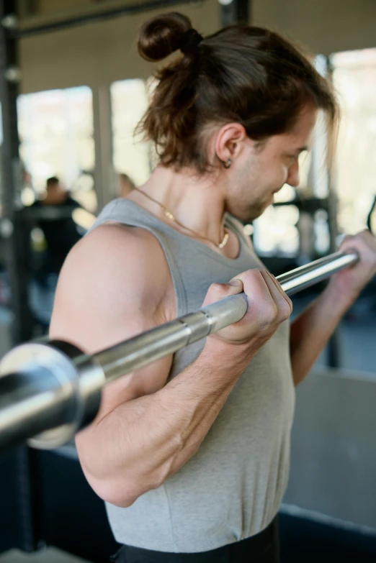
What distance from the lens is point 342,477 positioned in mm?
2479

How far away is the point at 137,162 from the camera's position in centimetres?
562

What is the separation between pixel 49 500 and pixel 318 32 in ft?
10.1

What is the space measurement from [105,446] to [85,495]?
2.26 meters

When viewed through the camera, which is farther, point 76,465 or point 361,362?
point 361,362

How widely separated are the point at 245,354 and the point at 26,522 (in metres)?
2.31

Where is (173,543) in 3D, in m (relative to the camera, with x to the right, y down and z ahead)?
(-0.02, 0.43, 0.98)

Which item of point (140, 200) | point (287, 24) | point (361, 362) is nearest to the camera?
point (140, 200)

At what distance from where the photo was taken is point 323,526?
8.21 feet

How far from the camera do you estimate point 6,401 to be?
13.2 inches

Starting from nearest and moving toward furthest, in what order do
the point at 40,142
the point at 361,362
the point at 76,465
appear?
the point at 76,465
the point at 361,362
the point at 40,142

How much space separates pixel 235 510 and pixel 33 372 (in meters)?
0.74

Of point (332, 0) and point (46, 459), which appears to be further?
point (332, 0)

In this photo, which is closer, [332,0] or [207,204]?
[207,204]

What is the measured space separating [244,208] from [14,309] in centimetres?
177

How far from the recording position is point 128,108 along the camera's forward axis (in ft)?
17.4

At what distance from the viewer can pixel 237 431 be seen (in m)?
1.00

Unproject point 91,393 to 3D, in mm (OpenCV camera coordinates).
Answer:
(-60, 71, 376)

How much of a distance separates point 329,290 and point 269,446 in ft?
1.54

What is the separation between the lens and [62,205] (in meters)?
5.05

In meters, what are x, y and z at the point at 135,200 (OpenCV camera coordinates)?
(-0.09, -0.14, 1.04)

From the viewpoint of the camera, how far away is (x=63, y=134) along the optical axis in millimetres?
6195

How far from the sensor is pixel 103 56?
5.04 metres
